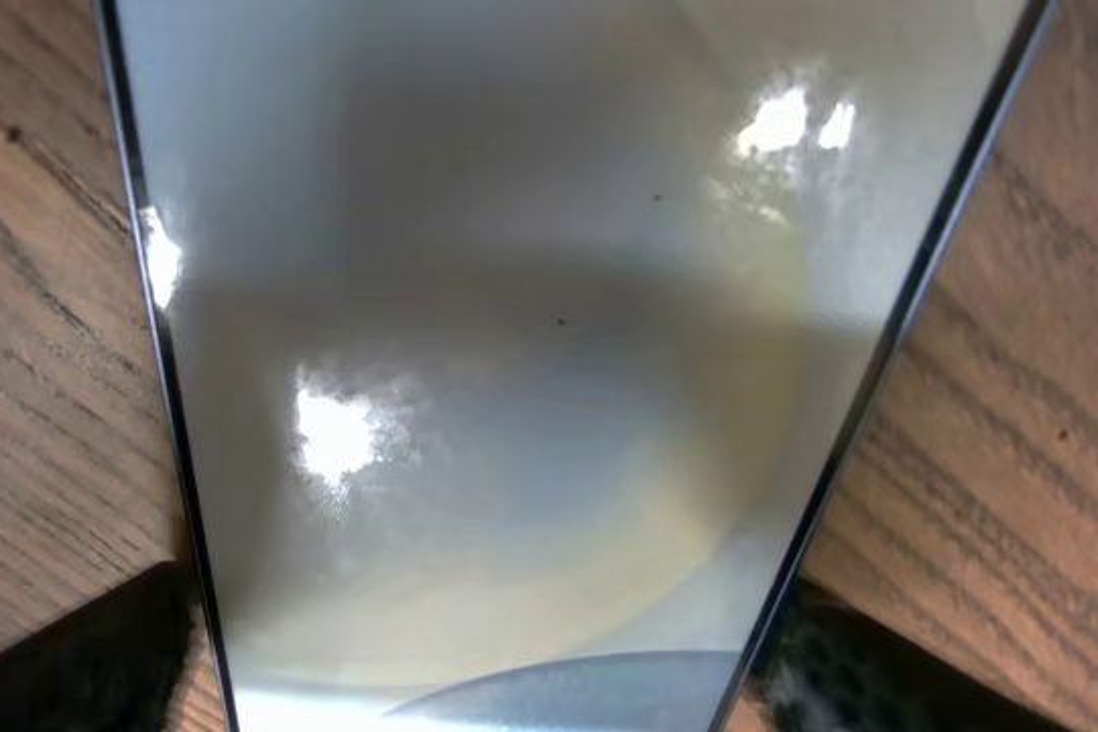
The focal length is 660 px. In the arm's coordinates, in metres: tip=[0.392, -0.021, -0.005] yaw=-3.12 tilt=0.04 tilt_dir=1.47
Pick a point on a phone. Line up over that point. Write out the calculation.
Phone: at (541, 226)
Where the gripper would land: (475, 595)
Error right in the image ≈ 0.006 m
Error up in the image ≈ 0.055 m
Image right, in the arm's axes = (cos(yaw), sin(yaw)) = (cos(-3.12), sin(-3.12)) = (-1.000, -0.022)
Image up, in the arm's axes = (-sin(yaw), cos(yaw)) = (0.022, -1.000)
Move = error right × image right + error up × image up = 0.006 × (-1.000, -0.022) + 0.055 × (0.022, -1.000) = (-0.005, -0.055) m
New position = tip + move = (0.392, -0.021) + (-0.005, -0.055) = (0.387, -0.076) m
Length of the move = √((-0.005)² + (-0.055)²) = 0.055 m
Lined up already (within 0.02 m)? 0.055 ≥ 0.02, so no
